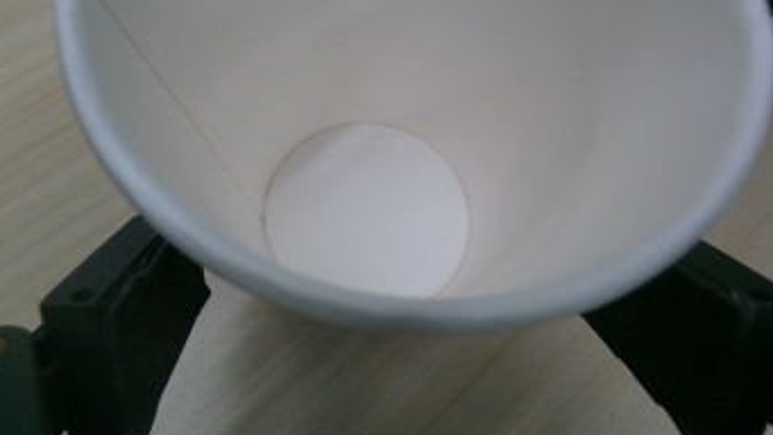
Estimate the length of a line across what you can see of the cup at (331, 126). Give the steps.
True size ≈ 7.8 cm
Edge pixels: (85, 126), (765, 126)
Size in the image = 765 − 85 = 680 px
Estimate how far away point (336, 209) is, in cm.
13.3
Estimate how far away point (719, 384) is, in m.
0.063
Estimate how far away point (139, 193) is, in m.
0.044
